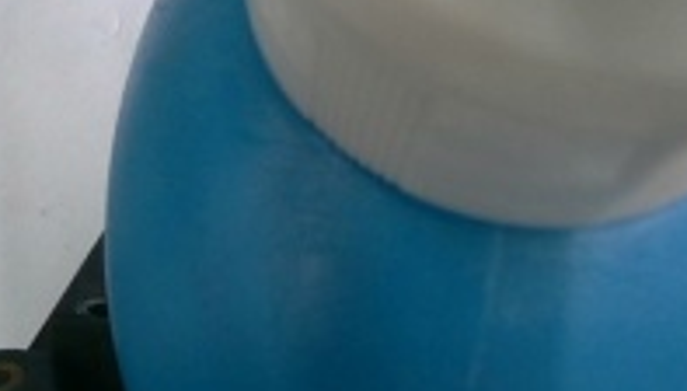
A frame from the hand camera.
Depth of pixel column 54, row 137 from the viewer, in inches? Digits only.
9.3
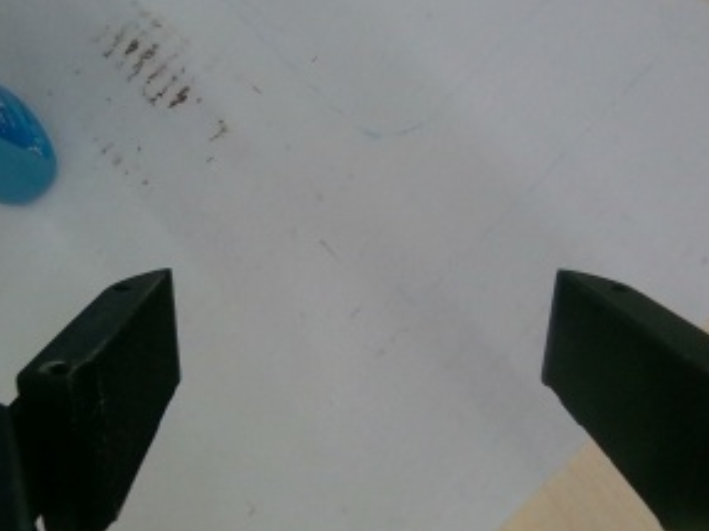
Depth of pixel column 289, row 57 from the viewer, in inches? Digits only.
12.8
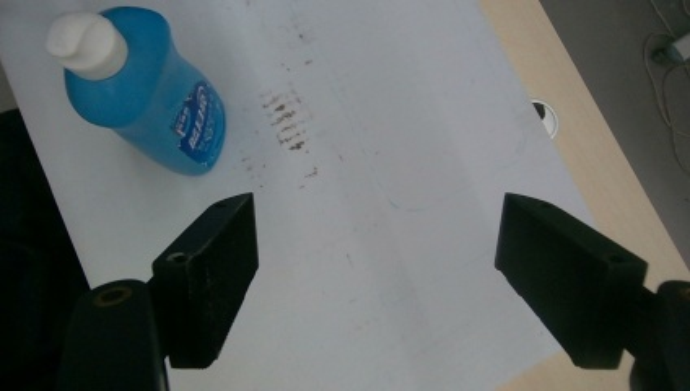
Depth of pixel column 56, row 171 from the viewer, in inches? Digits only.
13.7
